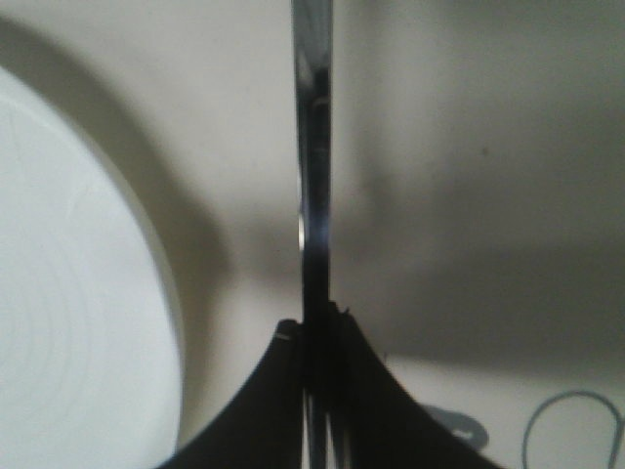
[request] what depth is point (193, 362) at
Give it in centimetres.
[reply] 15.5 cm
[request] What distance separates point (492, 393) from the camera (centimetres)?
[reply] 14.1 cm
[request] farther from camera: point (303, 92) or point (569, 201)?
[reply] point (569, 201)
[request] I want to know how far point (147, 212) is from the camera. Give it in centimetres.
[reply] 14.5 cm
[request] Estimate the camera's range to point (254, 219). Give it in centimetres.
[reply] 14.0 cm
